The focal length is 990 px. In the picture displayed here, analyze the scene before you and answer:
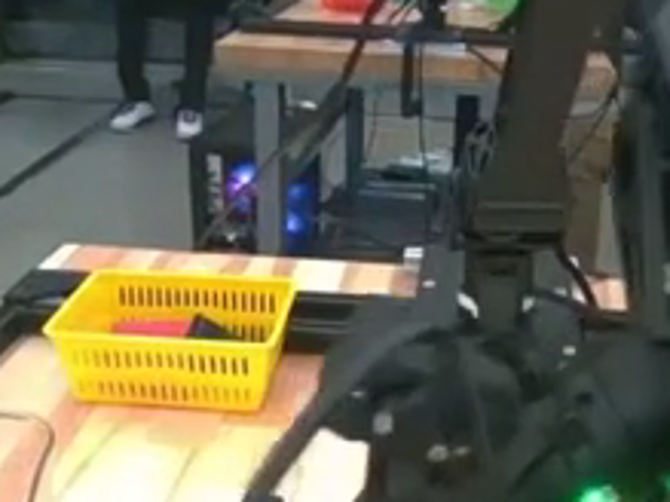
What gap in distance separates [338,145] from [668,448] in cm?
297.1

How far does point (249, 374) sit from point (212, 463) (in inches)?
2.81

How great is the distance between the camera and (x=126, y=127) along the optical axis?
4.815 meters

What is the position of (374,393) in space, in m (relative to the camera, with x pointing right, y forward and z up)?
(0.012, 0.292, -0.043)

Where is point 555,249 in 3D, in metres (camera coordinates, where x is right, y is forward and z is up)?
(0.158, 0.706, 0.000)

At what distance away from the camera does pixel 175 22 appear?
4.852m

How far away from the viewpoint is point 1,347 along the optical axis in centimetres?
75.8

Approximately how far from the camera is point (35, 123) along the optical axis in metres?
4.876

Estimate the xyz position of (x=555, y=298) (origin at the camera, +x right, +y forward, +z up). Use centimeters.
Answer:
(16.0, 71.0, -3.5)

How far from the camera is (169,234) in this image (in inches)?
137.29

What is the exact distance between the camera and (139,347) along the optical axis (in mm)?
661

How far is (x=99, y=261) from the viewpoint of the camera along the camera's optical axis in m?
0.928

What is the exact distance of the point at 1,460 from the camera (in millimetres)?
612

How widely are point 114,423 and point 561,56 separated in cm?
36.3

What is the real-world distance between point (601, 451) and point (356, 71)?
1.782 metres

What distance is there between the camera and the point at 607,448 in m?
0.285
